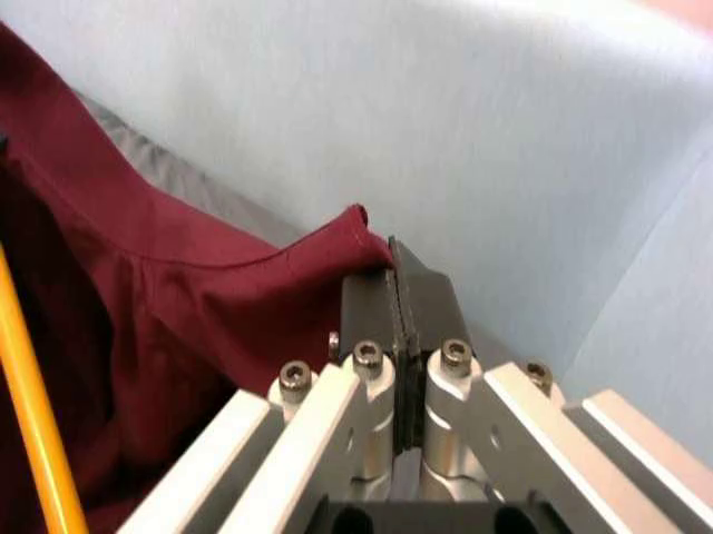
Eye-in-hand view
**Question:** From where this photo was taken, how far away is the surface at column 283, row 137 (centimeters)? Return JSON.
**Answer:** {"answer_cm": 63}

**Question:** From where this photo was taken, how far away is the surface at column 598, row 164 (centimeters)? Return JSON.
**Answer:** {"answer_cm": 43}

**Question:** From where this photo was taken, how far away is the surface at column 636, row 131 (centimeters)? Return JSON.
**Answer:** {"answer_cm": 40}

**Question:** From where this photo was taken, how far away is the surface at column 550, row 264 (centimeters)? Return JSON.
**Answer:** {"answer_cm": 49}

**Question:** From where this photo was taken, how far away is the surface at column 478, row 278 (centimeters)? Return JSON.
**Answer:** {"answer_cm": 56}

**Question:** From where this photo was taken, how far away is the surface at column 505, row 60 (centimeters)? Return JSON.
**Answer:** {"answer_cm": 44}

